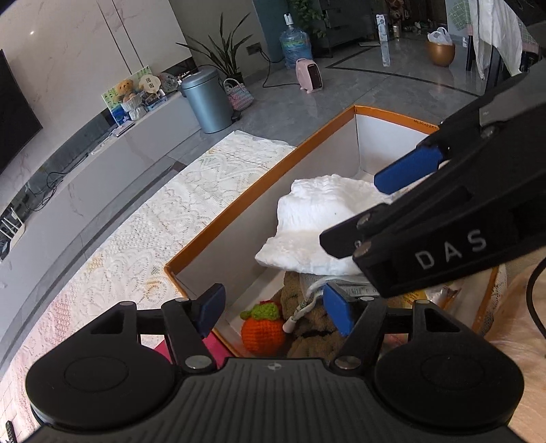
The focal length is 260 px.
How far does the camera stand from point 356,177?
0.347 metres

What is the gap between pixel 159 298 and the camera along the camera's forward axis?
302mm

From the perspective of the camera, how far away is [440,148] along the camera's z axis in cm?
13.5

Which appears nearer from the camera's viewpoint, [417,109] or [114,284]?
[114,284]

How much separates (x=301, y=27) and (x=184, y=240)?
2528mm

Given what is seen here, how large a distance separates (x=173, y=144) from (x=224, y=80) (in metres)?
0.621

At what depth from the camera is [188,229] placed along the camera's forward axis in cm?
36.8

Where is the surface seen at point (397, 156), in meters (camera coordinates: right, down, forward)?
(0.162, -0.095, 0.294)

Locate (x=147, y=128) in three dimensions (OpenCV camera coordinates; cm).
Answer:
(-78.1, -62.6, 135.0)

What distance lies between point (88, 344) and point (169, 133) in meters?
1.673

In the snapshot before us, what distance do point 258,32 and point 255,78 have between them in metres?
0.462

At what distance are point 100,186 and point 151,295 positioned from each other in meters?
1.364

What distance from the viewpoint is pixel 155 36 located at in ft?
4.066

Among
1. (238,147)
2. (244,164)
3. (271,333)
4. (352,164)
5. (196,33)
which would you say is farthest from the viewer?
(196,33)

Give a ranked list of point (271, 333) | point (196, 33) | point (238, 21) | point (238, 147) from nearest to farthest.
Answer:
point (271, 333), point (238, 147), point (196, 33), point (238, 21)

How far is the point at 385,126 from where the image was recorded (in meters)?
0.275

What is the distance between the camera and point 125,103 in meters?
1.271

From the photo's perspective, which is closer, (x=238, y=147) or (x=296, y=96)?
(x=238, y=147)

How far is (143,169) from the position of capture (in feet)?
4.761

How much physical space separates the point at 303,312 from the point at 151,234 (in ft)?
1.014

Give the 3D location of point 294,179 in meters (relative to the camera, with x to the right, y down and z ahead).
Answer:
(0.021, -0.052, 0.258)

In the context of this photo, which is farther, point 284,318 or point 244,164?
point 244,164

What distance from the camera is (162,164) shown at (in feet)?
4.798
